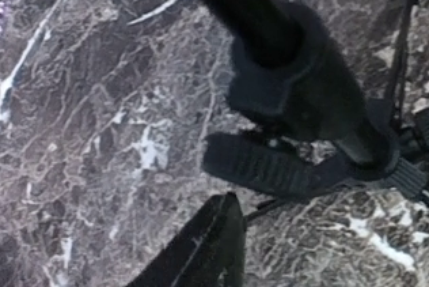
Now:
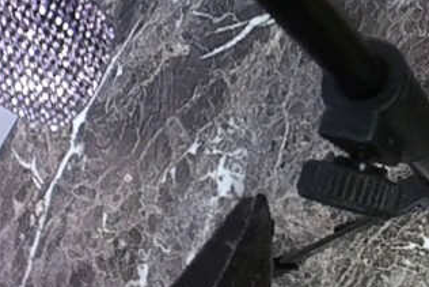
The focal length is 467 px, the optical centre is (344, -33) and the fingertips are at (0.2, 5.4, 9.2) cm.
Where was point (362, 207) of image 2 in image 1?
[271, 186]
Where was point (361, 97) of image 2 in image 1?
[273, 65]
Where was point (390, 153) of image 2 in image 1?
[303, 128]
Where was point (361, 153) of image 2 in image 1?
[273, 127]
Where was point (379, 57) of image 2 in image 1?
[294, 22]
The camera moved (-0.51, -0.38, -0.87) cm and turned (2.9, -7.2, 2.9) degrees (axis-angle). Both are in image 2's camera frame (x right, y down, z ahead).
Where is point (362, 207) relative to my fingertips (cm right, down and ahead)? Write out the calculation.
In image 1: (271, 186)
Lens distortion: too large to triangulate
Depth ≈ 9.4 cm
Right of the camera ≈ 0.4 cm
Down from the camera ≈ 5.3 cm
From the fingertips = (right, down, depth) - fingertips = (0.4, 5.3, 9.4) - (0.2, 5.4, 9.2) = (0.2, -0.1, 0.2) cm
Between the fingers? yes
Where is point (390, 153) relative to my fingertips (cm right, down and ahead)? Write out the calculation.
In image 1: (303, 128)
Lens distortion: too large to triangulate
Depth ≈ 9.5 cm
Right of the camera ≈ 1.0 cm
Down from the camera ≈ 4.0 cm
From the fingertips = (right, down, depth) - fingertips = (1.0, 4.0, 9.5) - (0.2, 5.4, 9.2) = (0.8, -1.4, 0.3) cm
Between the fingers? maybe
